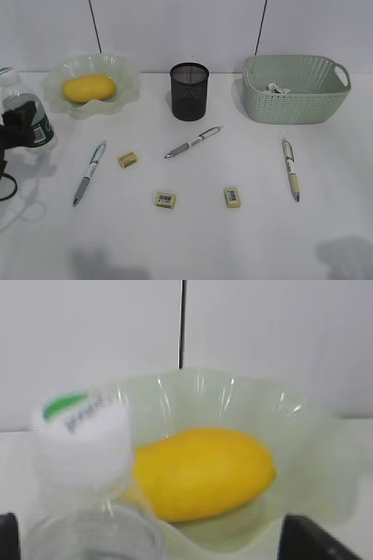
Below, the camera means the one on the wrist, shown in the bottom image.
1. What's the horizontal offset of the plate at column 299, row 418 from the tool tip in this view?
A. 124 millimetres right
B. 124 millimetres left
A
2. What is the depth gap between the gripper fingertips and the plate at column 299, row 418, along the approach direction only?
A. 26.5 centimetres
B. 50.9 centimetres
A
